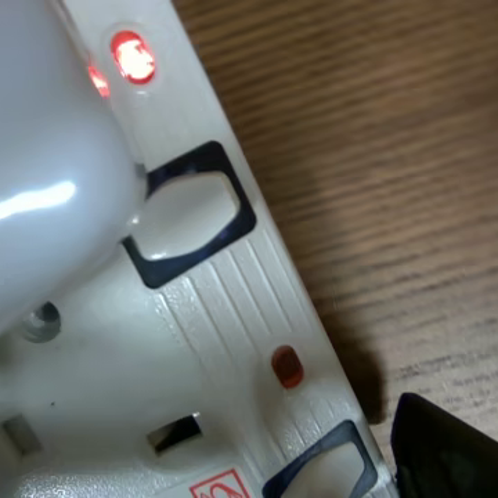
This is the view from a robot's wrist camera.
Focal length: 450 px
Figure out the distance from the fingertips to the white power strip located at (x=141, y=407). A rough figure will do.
0.03 meters.
